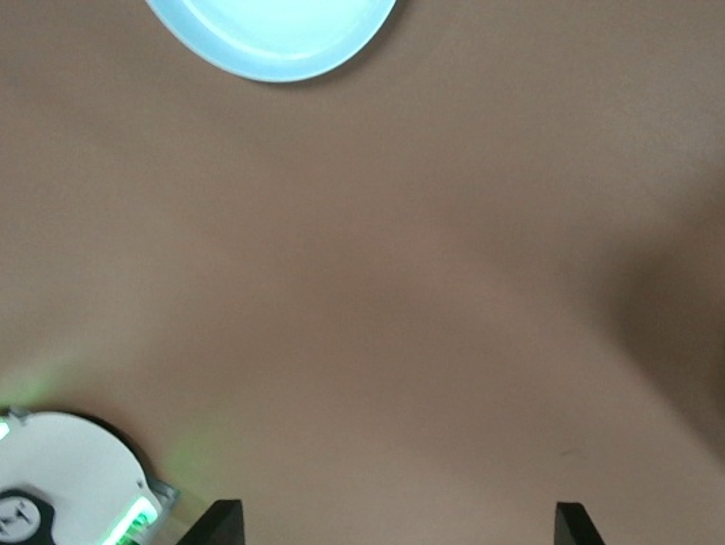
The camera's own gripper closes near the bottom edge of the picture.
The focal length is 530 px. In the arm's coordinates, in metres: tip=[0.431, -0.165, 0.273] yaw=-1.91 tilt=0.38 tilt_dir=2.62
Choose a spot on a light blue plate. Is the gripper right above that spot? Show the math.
Light blue plate: at (257, 40)
Where the gripper would land: (443, 252)
Offset right in the image: about -0.123 m
Offset up in the image: about 0.150 m
Image right, in the arm's axes = (cos(yaw), sin(yaw)) = (cos(-1.91), sin(-1.91)) = (-0.333, -0.943)
Image up, in the arm's axes = (-sin(yaw), cos(yaw)) = (0.943, -0.333)
Move = offset right * image right + offset up * image up = -0.123 * (-0.333, -0.943) + 0.150 * (0.943, -0.333) = (0.182, 0.066) m
New position = tip + move = (0.431, -0.165) + (0.182, 0.066) = (0.613, -0.099) m
Distance to move = sqrt(0.182^2 + 0.066^2) = 0.194 m
Lined up (within 0.02 m)? 0.194 >= 0.02, so no
